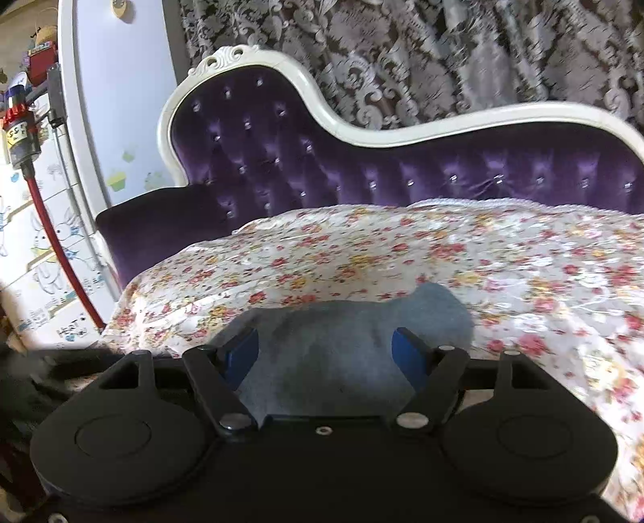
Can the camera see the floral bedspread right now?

yes

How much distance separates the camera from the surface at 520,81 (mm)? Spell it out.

three hundred eighty millimetres

